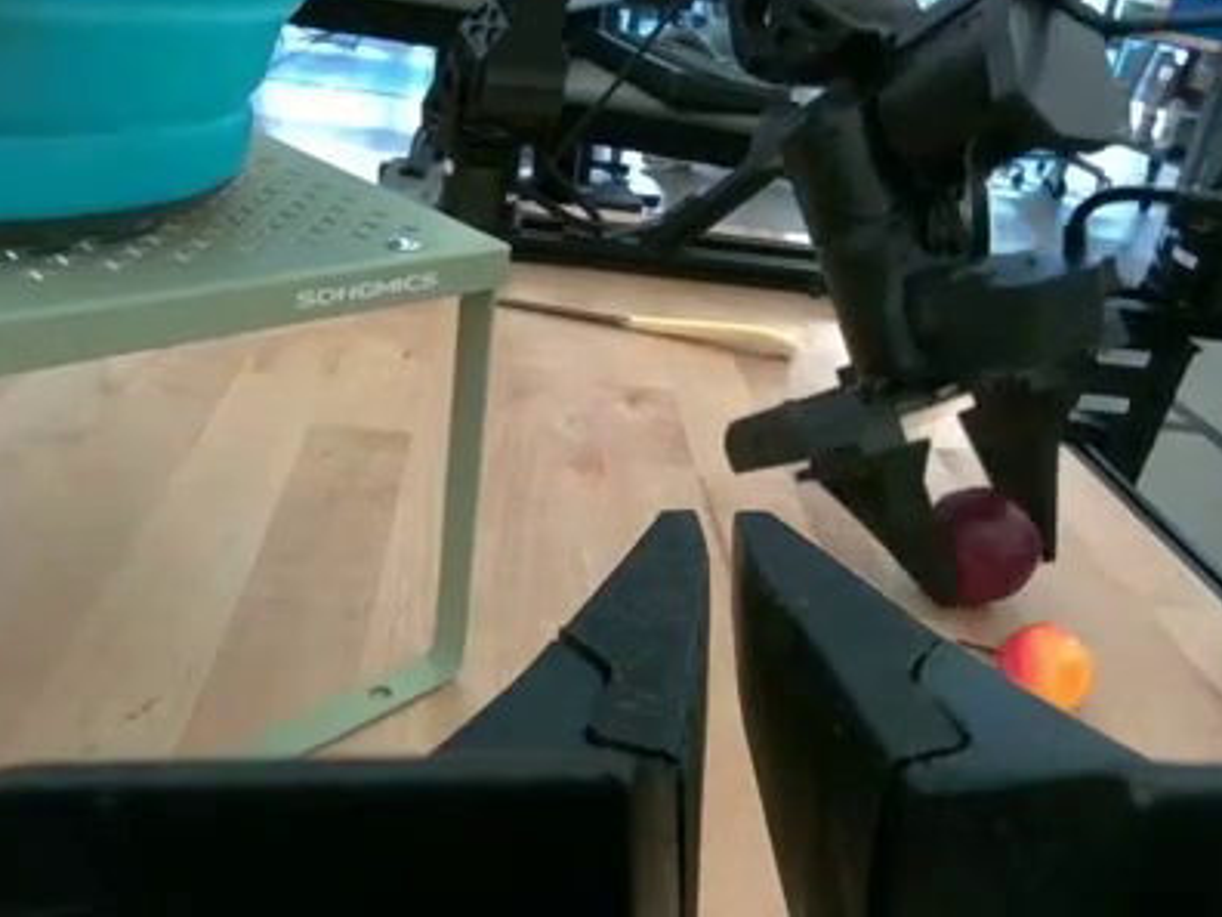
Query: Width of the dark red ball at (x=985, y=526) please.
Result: 3.5 cm
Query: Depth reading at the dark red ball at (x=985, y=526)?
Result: 40.1 cm
